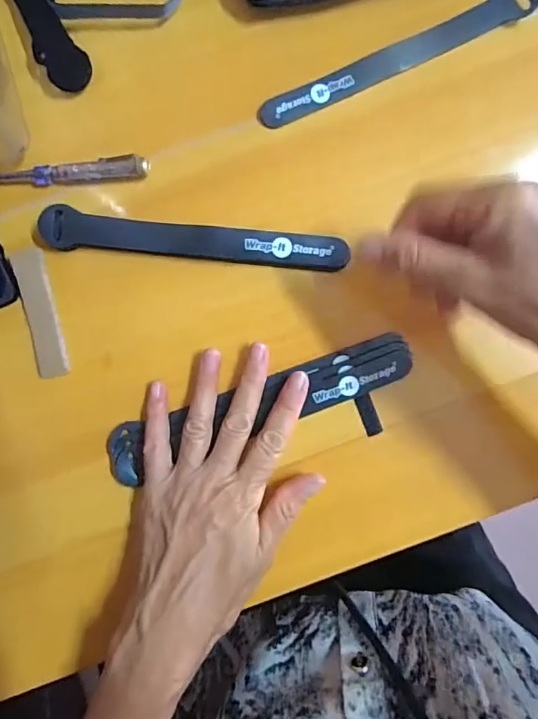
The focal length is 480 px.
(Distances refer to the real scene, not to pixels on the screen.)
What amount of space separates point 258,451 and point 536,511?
20.91 inches

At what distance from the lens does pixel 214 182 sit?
316mm

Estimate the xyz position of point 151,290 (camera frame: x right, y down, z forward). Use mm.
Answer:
(-80, -49, 324)

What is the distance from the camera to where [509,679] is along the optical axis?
0.259 metres

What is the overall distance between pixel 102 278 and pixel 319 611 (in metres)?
0.271

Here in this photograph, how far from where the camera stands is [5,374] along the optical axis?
0.318m

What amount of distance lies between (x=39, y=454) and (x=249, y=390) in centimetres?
14.8

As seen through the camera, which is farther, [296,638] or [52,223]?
[296,638]

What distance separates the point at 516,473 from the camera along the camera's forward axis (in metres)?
0.324

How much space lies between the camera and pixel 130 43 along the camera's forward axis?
310 mm

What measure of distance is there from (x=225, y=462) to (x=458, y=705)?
167 millimetres

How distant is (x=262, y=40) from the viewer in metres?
0.314

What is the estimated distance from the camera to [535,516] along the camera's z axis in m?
0.668

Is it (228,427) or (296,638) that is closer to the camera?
(228,427)

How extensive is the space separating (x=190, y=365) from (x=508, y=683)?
0.783ft

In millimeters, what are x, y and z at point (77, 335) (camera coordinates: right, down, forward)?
(-128, -18, 320)

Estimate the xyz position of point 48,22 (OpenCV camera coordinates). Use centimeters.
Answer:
(-15.2, -23.3, 30.7)

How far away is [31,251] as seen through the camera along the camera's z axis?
32.0cm

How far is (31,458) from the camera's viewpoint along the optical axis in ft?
1.071
